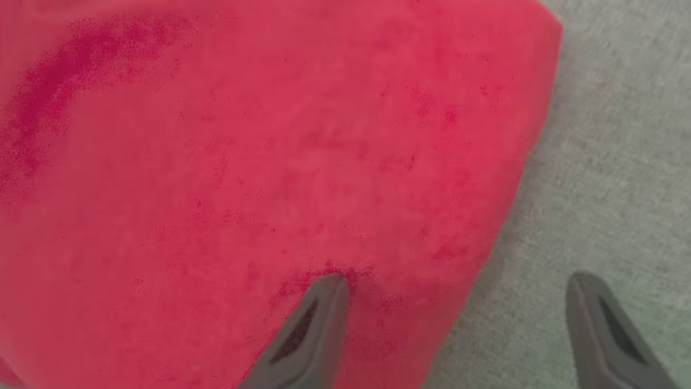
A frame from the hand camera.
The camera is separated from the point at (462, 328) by 13.7 centimetres.
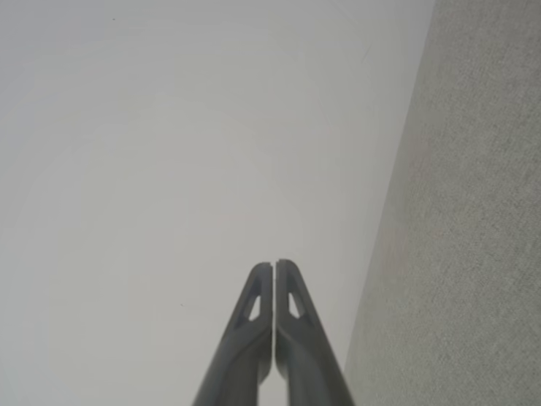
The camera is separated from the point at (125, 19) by 44.1 centimetres.
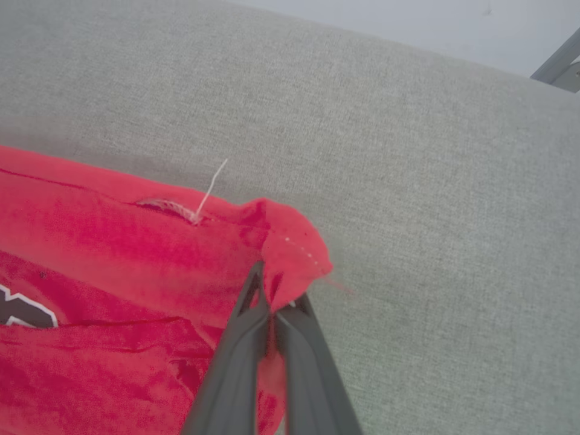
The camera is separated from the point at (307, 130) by 22.2 centimetres.
